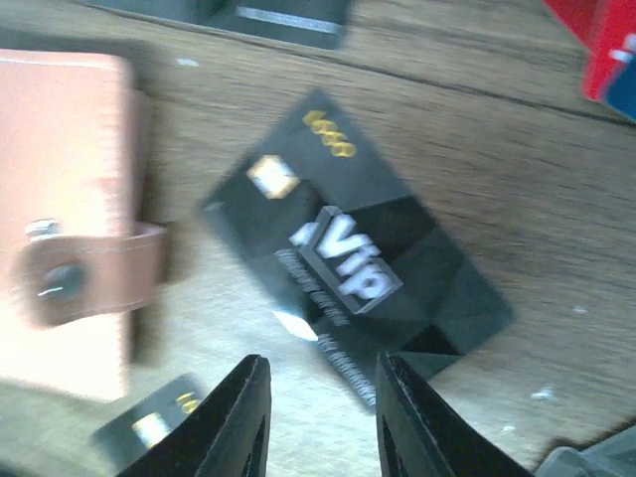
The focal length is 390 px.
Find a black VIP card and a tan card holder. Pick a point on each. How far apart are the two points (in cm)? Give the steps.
Black VIP card: at (363, 272), depth ≈ 11.3 cm
Tan card holder: at (80, 265), depth ≈ 10.2 cm
Difference in the image plane ≈ 7.6 cm
Depth difference = 11.3 - 10.2 = 1.1 cm
Total distance = √(difference in the image plane² + depth difference²) = √(7.6² + 1.1²) = 7.7 cm
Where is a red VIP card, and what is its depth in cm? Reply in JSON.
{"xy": [612, 35], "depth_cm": 9.0}
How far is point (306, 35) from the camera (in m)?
0.106
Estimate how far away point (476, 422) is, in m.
0.113
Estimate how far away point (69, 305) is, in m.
0.100
